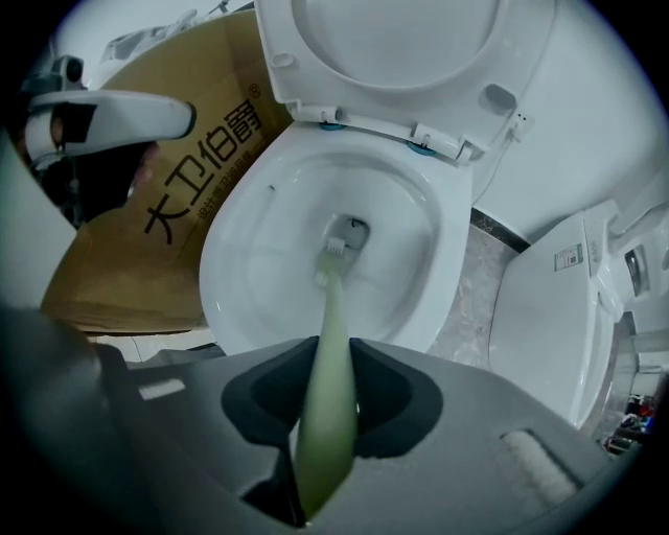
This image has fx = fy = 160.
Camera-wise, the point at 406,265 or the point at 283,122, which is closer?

point at 406,265

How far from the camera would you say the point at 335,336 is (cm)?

10.8

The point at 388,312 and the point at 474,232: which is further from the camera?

point at 474,232

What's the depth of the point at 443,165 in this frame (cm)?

20.1

